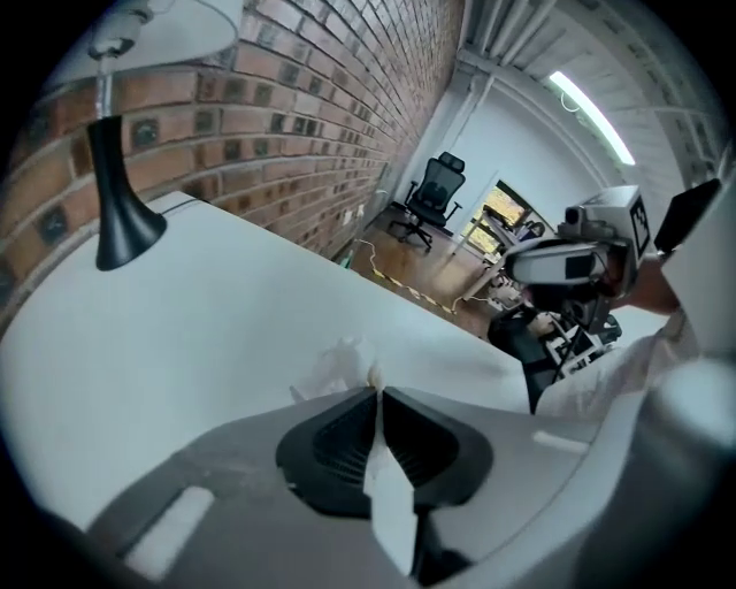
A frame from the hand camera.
In this image, the depth of the office chair at <435, 199> is roughly 1940 millimeters.
From the lens, the crumpled white tissue at <337, 366> is about 121 millimeters away.
The z-distance from the camera to point <343, 339> is 126 millimeters.
In the depth comparison of point <480, 295> and point <235, 190>, the closer one is point <235, 190>.
Along the camera's viewing axis, point <424, 212> is 1851 millimeters out.
In the depth comparison of point <343, 384> and point <316, 147>, the closer one is point <343, 384>.
The z-distance from the camera to point <215, 269> is 119 millimeters.
